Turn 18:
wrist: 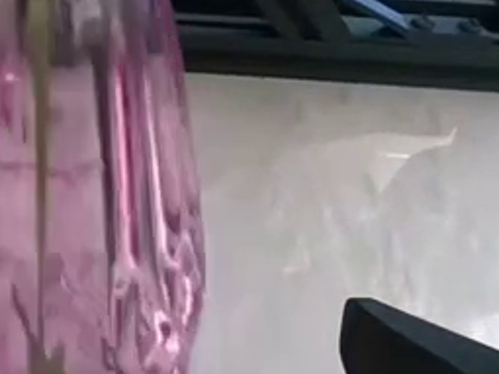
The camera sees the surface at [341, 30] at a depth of 279 millimeters.
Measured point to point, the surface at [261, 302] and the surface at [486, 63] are 178 millimeters apart.
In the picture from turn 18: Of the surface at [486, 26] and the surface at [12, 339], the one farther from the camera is the surface at [486, 26].
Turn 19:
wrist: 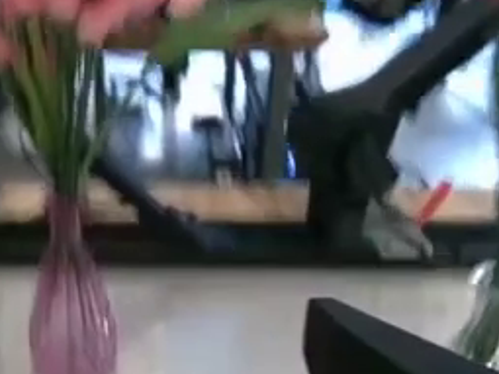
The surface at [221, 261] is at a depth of 601 millimeters.
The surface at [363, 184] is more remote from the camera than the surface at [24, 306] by 110 millimeters.
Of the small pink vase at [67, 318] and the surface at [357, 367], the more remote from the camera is the small pink vase at [67, 318].
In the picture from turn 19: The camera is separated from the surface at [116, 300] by 531 millimeters.
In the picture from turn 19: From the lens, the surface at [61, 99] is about 381 millimeters away.
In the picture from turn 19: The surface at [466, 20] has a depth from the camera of 614 millimeters.
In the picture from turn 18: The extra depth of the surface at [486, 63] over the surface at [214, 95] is 50 millimeters.
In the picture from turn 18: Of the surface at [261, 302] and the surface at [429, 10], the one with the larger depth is the surface at [429, 10].
